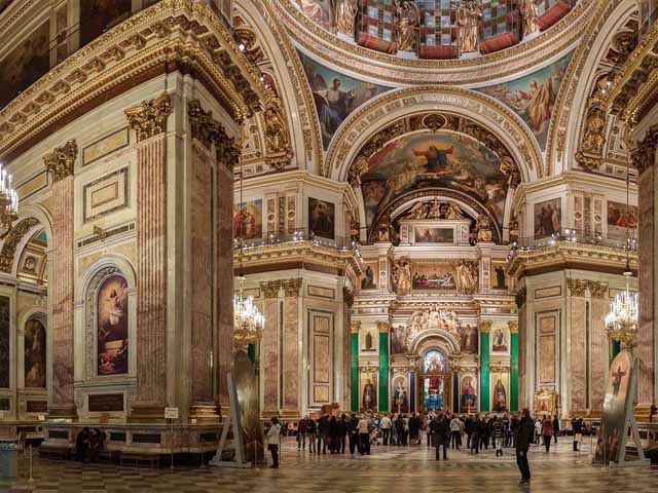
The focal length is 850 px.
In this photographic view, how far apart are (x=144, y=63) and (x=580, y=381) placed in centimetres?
1969

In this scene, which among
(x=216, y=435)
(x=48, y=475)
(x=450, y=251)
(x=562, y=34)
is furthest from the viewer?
(x=450, y=251)

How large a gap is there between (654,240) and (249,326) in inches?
502

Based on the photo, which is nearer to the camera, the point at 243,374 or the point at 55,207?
the point at 243,374

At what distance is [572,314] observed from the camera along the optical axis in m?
29.6

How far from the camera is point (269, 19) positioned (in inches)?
1091

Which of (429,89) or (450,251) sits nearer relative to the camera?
(429,89)

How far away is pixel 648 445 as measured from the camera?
1619cm

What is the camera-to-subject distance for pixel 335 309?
31.0m

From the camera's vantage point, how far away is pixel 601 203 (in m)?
30.5

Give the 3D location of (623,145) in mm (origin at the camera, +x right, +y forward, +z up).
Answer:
(10593, 30422, 3642)

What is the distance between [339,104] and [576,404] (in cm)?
1375

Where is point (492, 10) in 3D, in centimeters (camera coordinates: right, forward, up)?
(634, 3272, 913)

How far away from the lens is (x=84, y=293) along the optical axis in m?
17.0

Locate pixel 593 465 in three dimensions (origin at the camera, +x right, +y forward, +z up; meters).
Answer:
(5.12, 16.38, -4.25)

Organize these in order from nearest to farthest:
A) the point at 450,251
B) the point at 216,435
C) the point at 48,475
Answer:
1. the point at 48,475
2. the point at 216,435
3. the point at 450,251

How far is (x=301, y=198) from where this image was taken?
30203 mm

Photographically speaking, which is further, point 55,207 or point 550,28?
point 550,28

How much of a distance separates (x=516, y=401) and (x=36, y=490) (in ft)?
115

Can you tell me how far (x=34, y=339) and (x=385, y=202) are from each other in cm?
2320

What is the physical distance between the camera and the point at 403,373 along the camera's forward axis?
4441cm

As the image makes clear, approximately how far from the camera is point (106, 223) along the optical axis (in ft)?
54.6

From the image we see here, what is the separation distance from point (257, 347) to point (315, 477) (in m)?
16.4
